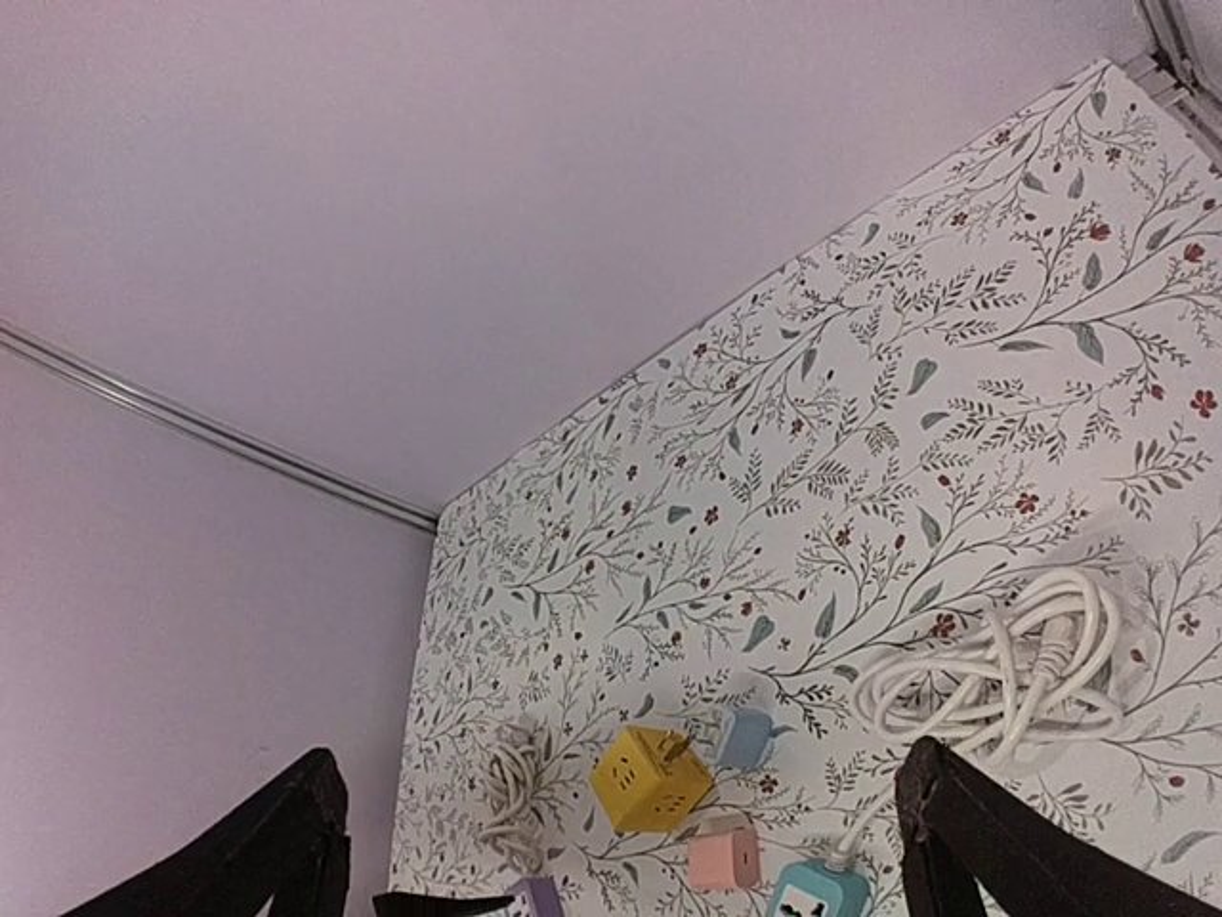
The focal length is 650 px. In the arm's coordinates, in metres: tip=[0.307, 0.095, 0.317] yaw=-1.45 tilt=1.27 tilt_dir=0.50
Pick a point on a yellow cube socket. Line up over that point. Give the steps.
Yellow cube socket: at (652, 778)
Spot straight below the gripper: (1079, 781)
Error right in the picture ~ -0.263 m
Error up in the picture ~ 0.061 m
Picture right, in the arm's axes = (cos(yaw), sin(yaw)) = (cos(-1.45), sin(-1.45)) = (0.121, -0.993)
Picture up, in the arm's axes = (-sin(yaw), cos(yaw)) = (0.993, 0.121)
Move = error right * picture right + error up * picture up = -0.263 * (0.121, -0.993) + 0.061 * (0.993, 0.121) = (0.029, 0.269) m
New position = tip + move = (0.307, 0.095) + (0.029, 0.269) = (0.336, 0.364) m
Distance to move = sqrt(0.029**2 + 0.269**2) = 0.271 m
Lined up to begin with (within 0.02 m)? 0.271 >= 0.02, so no
